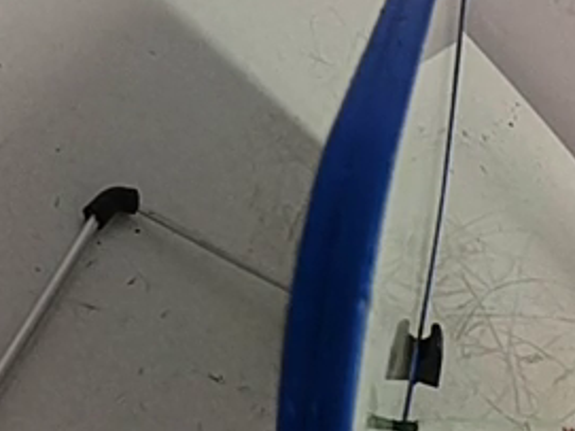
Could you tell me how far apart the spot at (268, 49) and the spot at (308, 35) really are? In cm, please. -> 5.1 cm
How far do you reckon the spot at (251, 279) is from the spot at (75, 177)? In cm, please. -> 9.0 cm
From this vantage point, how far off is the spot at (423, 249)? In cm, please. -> 41.2 cm
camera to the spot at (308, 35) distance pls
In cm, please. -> 48.4 cm
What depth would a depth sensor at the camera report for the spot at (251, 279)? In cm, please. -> 32.4 cm
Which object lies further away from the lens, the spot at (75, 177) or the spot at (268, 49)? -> The spot at (268, 49)
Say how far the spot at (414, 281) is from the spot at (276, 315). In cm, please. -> 10.4 cm
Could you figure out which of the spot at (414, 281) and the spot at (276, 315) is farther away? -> The spot at (414, 281)
